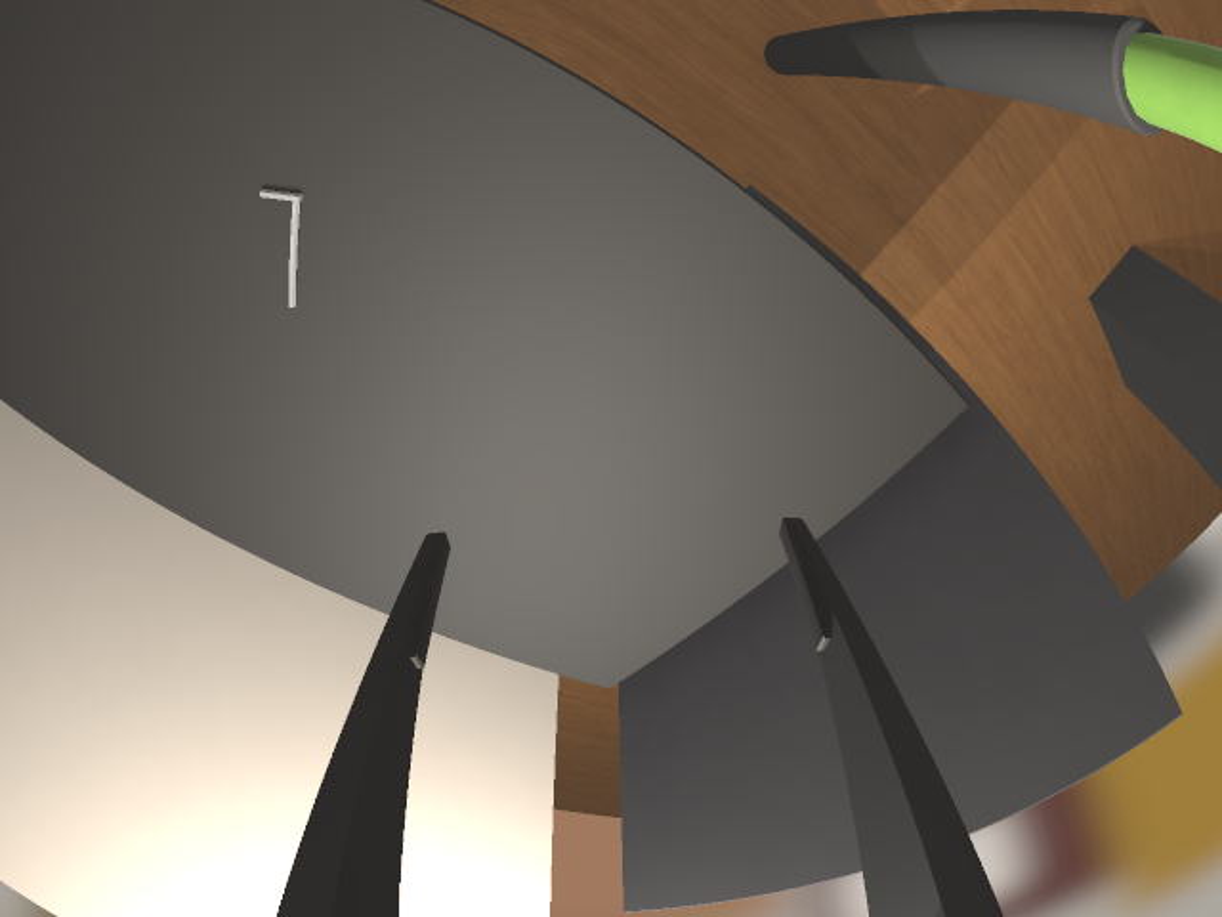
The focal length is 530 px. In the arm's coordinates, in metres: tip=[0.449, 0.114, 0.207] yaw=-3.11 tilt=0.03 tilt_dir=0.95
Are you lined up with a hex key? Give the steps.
Hex key: pixel (293, 235)
Going straight down, the gripper lands at: (608, 253)
Gap right in the image ≈ -0.195 m
Gap up in the image ≈ 0.036 m
Image right, in the arm's axes = (cos(yaw), sin(yaw)) = (cos(-3.11), sin(-3.11)) = (-1.000, -0.032)
Image up, in the arm's axes = (-sin(yaw), cos(yaw)) = (0.032, -1.000)
Move = gap right · image right + gap up · image up = -0.195 · (-1.000, -0.032) + 0.036 · (0.032, -1.000) = (0.196, -0.030) m
Target = tip + move = (0.449, 0.114) + (0.196, -0.030) = (0.645, 0.084) m
Distance to move = √(0.196² + (-0.030)²) = 0.198 m
Lined up (within 0.02 m)? 0.198 ≥ 0.02, so no
